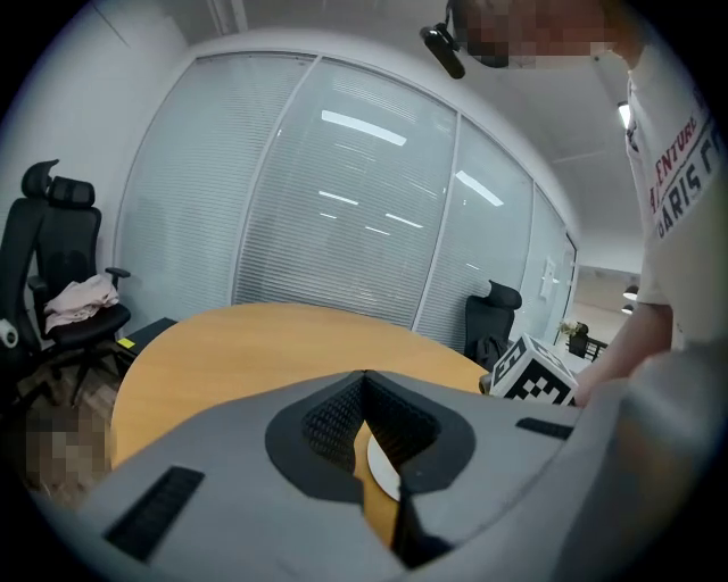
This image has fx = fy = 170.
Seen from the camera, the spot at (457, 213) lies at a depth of 100cm.
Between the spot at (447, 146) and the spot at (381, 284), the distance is 107cm.
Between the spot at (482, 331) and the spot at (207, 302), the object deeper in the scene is the spot at (482, 331).
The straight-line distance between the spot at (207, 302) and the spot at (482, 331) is 176cm.
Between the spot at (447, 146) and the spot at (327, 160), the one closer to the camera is the spot at (327, 160).
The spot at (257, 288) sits 82cm from the camera.
